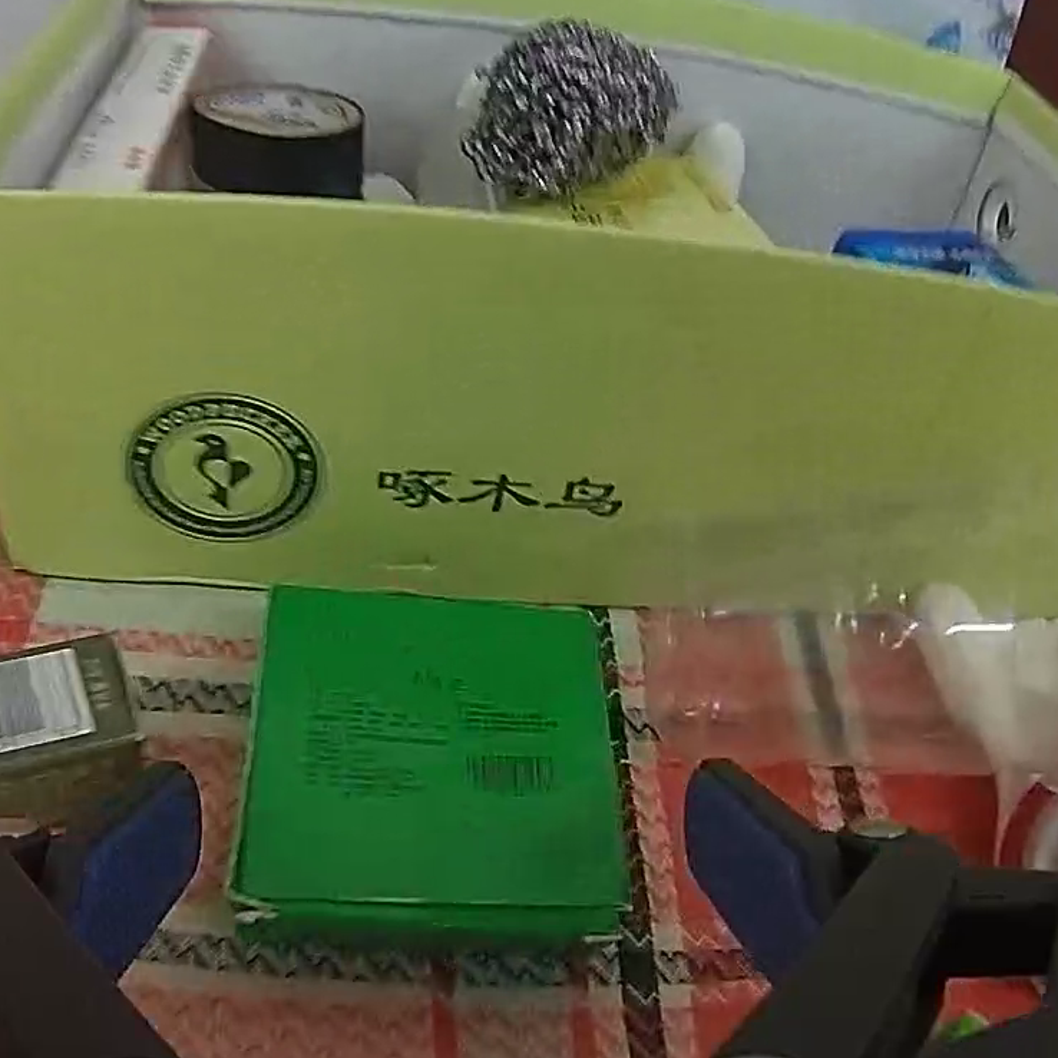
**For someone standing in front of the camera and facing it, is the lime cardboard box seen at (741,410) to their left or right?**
left

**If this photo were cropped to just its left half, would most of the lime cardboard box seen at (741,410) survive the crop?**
no

